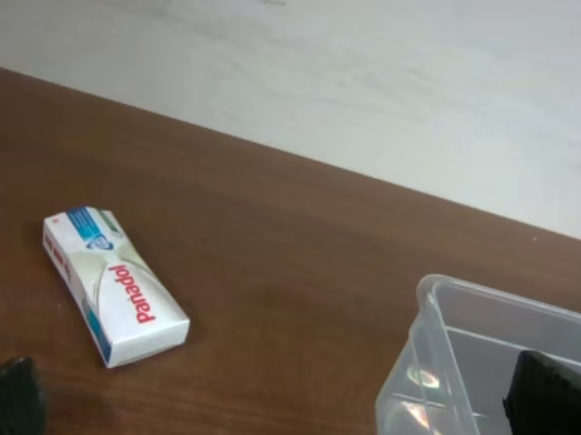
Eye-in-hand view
Of the two, pixel (x=401, y=309) and pixel (x=498, y=48), the one nearest the camera is pixel (x=401, y=309).
Looking through the camera, pixel (x=219, y=210) is about 458 mm away.
Comparing pixel (x=241, y=195) and pixel (x=272, y=162), the more distant object is pixel (x=272, y=162).
The distance separating pixel (x=219, y=210) and pixel (x=498, y=48) is roughly 375 mm.
Looking through the camera, pixel (x=345, y=149) is about 622 mm away.
